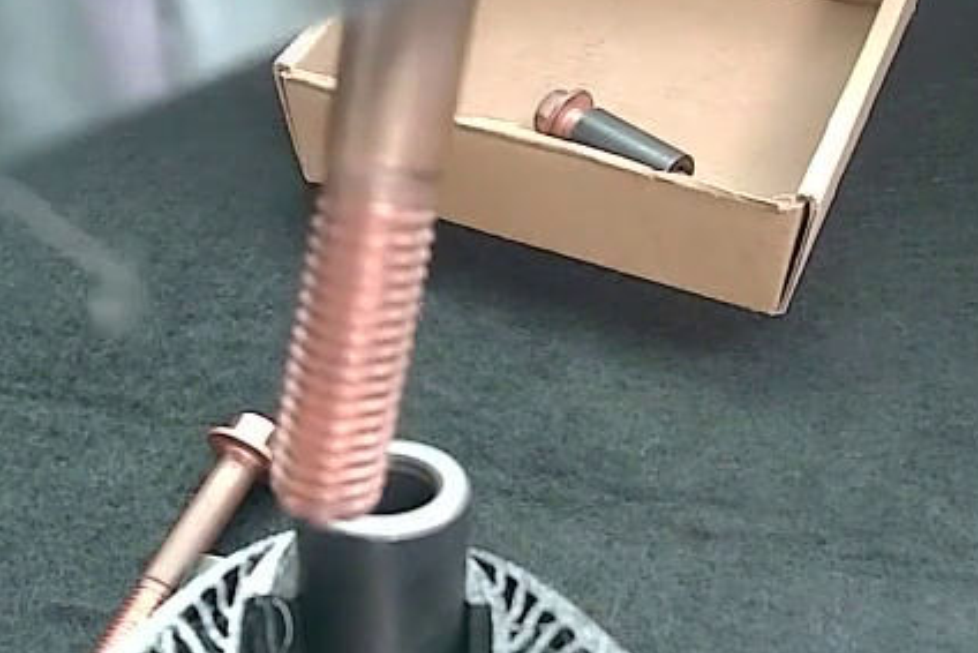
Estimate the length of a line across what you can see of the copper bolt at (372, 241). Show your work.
Physical size ≈ 1.1 cm
Edge pixels: (312, 231), (431, 252)
Size in pixels = √((431 - 312)² + (252 - 231)²) = 121 px
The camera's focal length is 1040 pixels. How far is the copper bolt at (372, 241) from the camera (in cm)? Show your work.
Depth = focal length × physical size / size in pixels = 1040 × 1.1 / 121 = 9.5 cm
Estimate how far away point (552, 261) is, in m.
0.30
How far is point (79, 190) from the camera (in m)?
0.36
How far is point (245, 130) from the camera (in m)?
0.36
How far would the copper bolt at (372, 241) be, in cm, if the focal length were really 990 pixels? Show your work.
Depth = focal length × physical size / size in pixels = 990 × 1.1 / 121 = 9.0 cm
